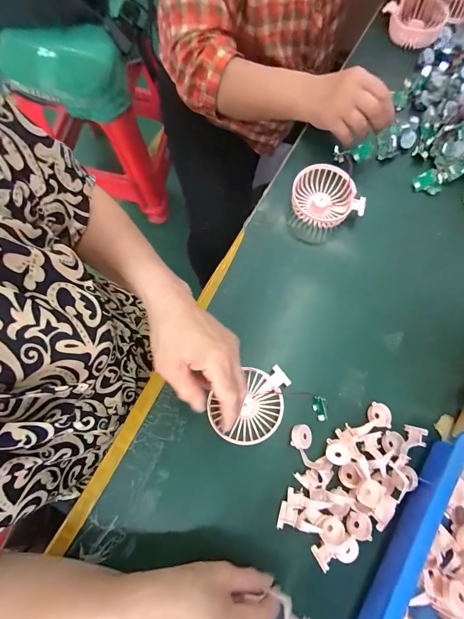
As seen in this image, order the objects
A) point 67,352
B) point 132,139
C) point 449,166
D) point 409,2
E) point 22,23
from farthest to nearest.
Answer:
point 132,139 → point 22,23 → point 409,2 → point 449,166 → point 67,352

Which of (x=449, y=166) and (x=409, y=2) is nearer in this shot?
(x=449, y=166)

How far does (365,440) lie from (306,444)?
7.4 centimetres

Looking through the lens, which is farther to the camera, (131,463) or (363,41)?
(363,41)

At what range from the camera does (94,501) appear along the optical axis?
350 millimetres

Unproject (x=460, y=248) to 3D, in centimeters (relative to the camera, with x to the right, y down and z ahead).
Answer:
(34.2, -8.5, 44.0)

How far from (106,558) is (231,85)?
0.670 metres

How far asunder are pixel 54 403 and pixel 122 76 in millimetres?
886

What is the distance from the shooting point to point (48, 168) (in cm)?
28.8

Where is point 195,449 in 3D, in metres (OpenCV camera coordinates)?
(-0.043, 0.180, 0.372)

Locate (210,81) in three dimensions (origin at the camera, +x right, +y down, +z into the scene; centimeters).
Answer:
(-2.9, -35.6, 53.9)

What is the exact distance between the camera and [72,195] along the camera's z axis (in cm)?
32.2

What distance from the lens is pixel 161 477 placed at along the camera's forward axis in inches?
14.31

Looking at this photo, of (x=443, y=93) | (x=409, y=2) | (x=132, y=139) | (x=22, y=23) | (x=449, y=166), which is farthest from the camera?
(x=132, y=139)

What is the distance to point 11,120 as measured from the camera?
0.802 feet

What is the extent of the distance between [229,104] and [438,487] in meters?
0.619

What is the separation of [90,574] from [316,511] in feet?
0.808

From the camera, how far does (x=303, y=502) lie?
1.086ft

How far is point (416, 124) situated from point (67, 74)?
80.7cm

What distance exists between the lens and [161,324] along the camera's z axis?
28.9 centimetres

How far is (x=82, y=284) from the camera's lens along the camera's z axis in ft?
0.970

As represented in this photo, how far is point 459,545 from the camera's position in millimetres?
294

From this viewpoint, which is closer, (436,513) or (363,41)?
(436,513)
